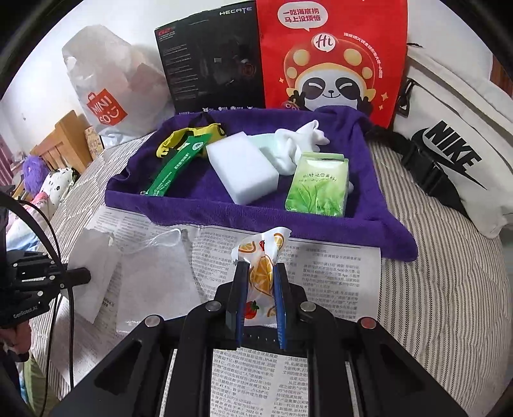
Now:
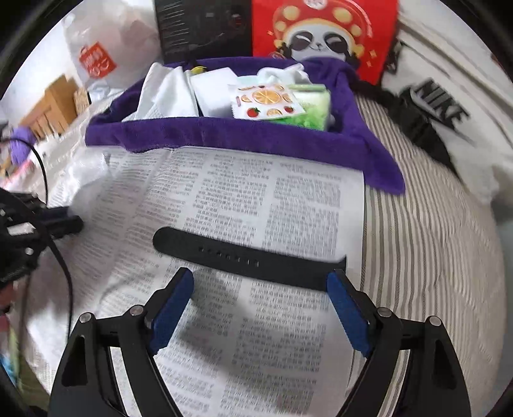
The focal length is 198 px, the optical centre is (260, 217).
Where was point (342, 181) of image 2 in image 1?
[361, 262]
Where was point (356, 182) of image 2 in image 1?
[373, 261]
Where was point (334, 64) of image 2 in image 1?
[348, 114]
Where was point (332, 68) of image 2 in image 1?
[347, 119]
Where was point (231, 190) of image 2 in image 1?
hidden
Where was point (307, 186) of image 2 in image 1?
[331, 270]
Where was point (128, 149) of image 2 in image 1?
[152, 221]
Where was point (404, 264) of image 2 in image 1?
[412, 326]
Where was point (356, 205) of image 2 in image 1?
[373, 282]
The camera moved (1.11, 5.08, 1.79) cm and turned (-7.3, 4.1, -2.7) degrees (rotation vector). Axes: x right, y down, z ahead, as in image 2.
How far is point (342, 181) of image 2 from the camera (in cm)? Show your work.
Match in image 1: (361, 262)
Lens distortion: too large to triangulate
Estimated depth ≈ 14.8 cm
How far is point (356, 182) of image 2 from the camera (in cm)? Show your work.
Match in image 1: (373, 261)
Lens distortion: too large to triangulate
Estimated depth ≈ 14.7 cm
